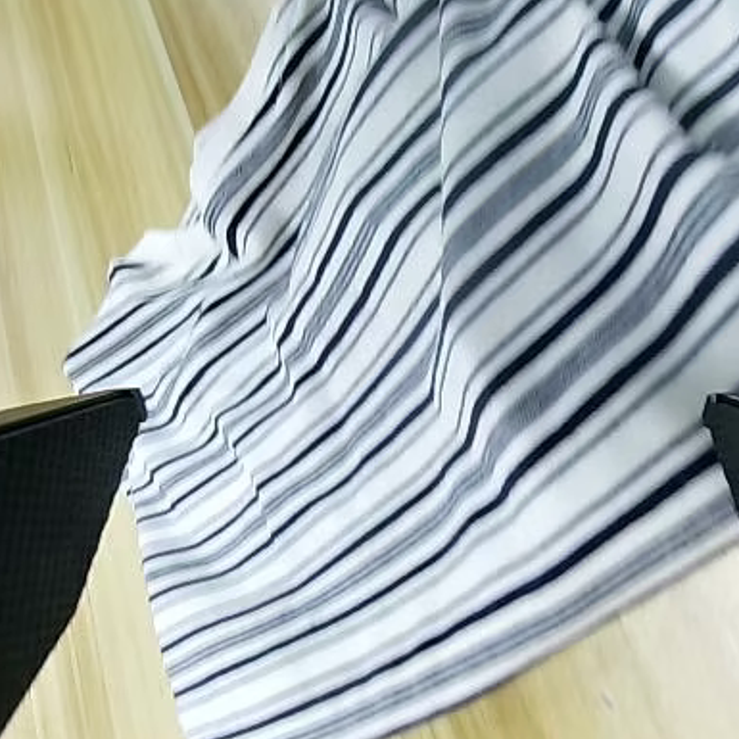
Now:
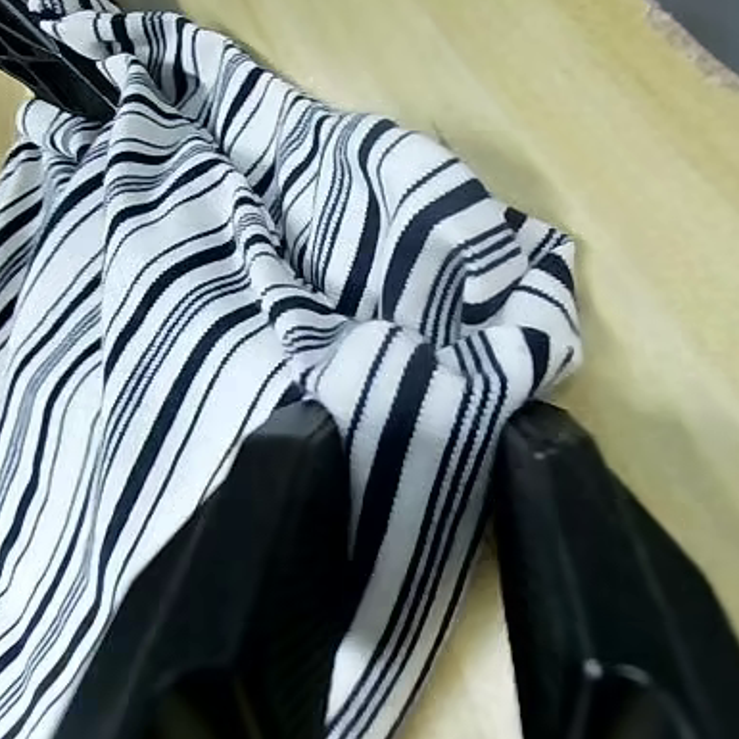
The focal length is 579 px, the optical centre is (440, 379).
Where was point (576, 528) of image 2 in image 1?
on the gripper
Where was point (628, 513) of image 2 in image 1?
on the gripper
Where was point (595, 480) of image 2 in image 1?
on the gripper
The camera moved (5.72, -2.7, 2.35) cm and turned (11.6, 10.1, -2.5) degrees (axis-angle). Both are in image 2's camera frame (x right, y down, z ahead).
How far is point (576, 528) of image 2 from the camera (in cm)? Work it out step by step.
In image 1: it moves with the camera, so can't triangulate
Depth ≈ 6.3 cm
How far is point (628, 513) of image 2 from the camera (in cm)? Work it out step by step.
In image 1: it moves with the camera, so can't triangulate
Depth ≈ 6.6 cm
